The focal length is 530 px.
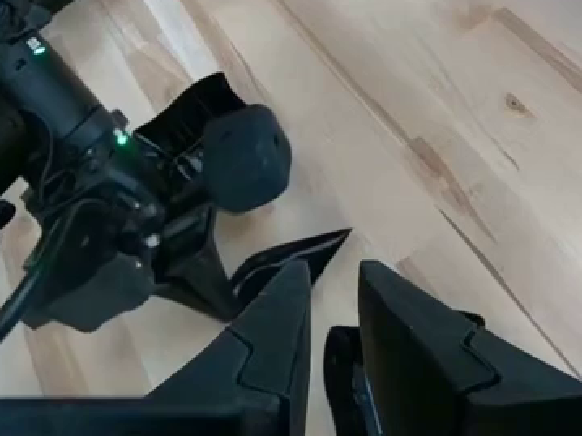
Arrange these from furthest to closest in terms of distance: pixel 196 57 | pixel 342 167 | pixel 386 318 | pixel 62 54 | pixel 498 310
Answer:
pixel 62 54 > pixel 196 57 > pixel 342 167 > pixel 498 310 > pixel 386 318

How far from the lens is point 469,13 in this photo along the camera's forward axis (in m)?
0.379

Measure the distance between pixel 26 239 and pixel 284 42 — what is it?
0.265 m

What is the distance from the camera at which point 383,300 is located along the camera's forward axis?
0.287 ft

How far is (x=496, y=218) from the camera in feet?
1.061

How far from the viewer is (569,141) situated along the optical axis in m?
0.326

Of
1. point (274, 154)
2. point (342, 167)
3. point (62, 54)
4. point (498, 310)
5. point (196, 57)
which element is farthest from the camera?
point (62, 54)

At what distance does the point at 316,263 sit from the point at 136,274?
0.138 metres

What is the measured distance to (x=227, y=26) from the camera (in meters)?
0.446

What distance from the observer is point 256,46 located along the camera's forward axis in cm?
42.9

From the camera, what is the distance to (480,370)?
6.4 centimetres

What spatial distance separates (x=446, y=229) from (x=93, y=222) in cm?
20.9

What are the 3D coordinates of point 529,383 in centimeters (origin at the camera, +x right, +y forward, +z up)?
(2.7, 6.1, -1.9)

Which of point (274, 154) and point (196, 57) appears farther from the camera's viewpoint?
point (196, 57)

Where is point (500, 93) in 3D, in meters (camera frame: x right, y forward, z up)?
(0.141, 0.351, 0.085)

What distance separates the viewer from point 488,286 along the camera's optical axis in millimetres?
311

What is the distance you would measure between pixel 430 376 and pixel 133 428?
4.7 cm

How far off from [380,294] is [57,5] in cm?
54.3

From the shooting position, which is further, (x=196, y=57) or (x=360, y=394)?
(x=196, y=57)

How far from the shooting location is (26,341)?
15.63 inches

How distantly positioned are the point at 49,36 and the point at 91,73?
0.083m

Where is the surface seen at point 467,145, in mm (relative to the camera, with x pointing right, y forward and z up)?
(117, 345, 48)
